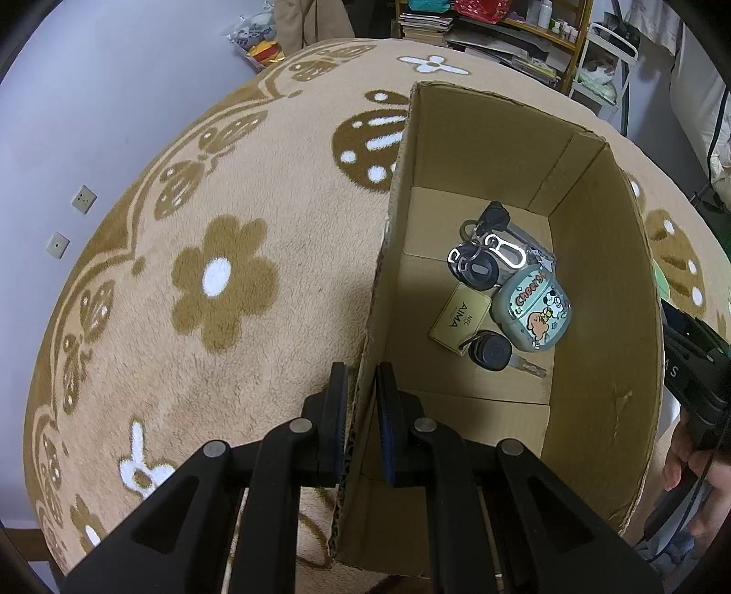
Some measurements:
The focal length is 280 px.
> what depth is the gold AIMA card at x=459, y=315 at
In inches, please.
7.5 in
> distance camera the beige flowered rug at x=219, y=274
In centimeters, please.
21.9 cm
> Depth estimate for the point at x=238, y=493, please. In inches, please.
2.4 in
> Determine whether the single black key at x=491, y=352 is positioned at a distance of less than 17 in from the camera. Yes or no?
yes
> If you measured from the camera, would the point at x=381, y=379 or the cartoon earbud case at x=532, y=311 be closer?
the point at x=381, y=379
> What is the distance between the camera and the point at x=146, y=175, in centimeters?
30.5 cm
